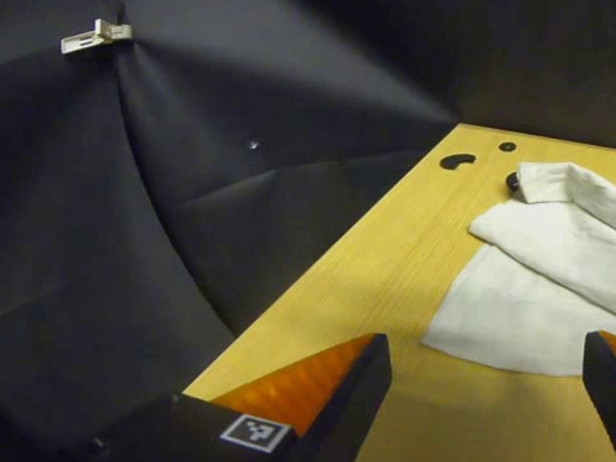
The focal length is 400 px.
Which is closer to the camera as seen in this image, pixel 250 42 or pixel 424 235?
pixel 424 235

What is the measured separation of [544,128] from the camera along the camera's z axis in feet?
1.446

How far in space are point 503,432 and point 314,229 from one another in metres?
0.500

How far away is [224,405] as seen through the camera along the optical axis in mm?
110

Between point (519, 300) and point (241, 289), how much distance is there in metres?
0.517

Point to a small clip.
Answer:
(97, 37)

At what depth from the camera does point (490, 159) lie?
0.446 m

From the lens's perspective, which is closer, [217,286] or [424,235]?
[424,235]

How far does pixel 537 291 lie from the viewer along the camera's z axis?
261 millimetres

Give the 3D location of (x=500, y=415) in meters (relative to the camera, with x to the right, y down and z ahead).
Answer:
(0.098, 0.132, 0.197)

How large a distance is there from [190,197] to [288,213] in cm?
16.3

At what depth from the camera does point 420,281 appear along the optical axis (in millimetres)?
307

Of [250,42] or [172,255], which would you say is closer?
[250,42]

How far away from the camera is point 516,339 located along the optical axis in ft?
0.772

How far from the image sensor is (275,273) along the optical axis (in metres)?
0.690

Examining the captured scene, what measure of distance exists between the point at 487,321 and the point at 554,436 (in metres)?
0.109

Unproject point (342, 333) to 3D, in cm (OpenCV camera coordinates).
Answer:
(2.0, 8.4, 28.4)

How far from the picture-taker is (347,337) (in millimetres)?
280
